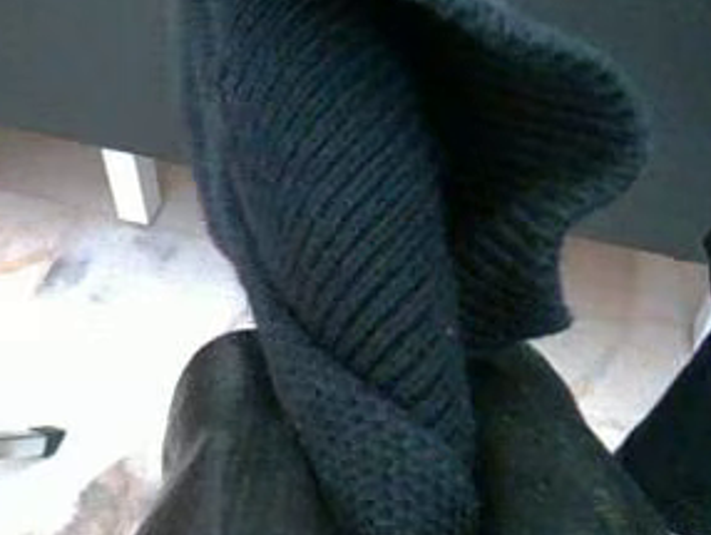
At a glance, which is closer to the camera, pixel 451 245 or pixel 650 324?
pixel 451 245

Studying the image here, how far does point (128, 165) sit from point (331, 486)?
98.8cm

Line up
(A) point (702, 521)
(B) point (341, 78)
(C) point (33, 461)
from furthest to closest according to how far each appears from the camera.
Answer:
(C) point (33, 461), (A) point (702, 521), (B) point (341, 78)

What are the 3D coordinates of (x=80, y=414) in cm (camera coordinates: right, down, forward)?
(-26.8, 14.3, 94.3)

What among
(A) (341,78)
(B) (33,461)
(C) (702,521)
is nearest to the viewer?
(A) (341,78)

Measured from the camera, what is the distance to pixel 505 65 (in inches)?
2.63

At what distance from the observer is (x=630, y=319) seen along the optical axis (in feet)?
3.394

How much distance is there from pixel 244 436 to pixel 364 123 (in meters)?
0.022

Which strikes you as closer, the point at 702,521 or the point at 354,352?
the point at 354,352

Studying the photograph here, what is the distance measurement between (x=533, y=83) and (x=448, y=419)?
2.3 cm

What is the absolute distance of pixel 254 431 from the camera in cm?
6.6

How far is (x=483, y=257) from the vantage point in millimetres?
76

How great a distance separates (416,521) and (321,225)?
20 millimetres

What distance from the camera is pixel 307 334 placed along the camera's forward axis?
0.067 metres

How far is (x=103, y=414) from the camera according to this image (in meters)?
0.944

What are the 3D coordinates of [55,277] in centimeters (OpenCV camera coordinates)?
(-32.8, 1.0, 105.8)

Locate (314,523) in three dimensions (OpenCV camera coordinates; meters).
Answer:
(-0.003, 0.016, 0.061)

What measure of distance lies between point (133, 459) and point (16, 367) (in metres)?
0.172

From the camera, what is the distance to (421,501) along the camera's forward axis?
64 mm

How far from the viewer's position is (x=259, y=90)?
66 mm

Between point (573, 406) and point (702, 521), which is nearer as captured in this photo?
point (573, 406)

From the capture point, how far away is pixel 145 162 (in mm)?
1046
